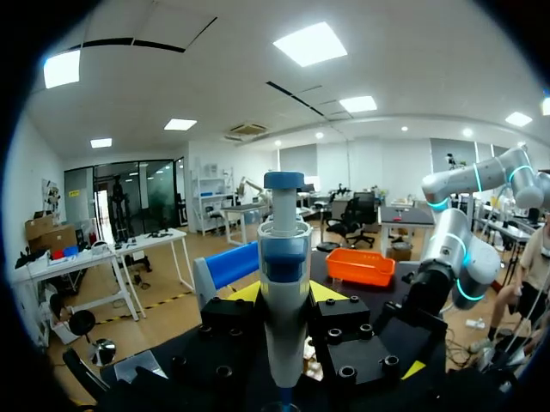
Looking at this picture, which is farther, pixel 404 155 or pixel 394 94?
pixel 404 155

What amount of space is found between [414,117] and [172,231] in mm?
4587

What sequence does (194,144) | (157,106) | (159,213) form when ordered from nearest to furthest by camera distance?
(157,106) → (194,144) → (159,213)

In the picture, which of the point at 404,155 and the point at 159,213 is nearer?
the point at 404,155

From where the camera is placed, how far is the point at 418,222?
1.565 meters

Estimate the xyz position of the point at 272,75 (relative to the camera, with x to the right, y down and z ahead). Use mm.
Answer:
(-140, -1810, 1864)

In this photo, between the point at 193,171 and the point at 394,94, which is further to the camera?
the point at 193,171

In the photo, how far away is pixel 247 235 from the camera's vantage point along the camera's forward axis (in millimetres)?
4185

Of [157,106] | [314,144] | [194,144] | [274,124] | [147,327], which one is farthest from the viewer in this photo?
[314,144]

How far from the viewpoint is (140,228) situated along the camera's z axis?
166.62 inches

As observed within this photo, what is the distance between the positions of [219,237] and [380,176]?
15.153 ft

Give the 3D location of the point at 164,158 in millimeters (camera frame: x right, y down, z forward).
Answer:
(-3834, -1802, 4776)

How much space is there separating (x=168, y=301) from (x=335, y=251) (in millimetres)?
1871

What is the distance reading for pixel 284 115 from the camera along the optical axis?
135.87 inches

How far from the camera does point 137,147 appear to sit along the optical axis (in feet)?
12.025

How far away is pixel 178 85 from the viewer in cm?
169.1

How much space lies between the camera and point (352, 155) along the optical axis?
5.120 meters

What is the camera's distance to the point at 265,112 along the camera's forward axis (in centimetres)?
318.9

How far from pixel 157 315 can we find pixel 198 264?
175.2cm

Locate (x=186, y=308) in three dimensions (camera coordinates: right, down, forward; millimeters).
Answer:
(-996, 975, 1508)

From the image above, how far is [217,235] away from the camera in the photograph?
14.033 feet

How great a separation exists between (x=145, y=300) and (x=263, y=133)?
4.656m

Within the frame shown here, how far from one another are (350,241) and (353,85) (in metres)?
2.746
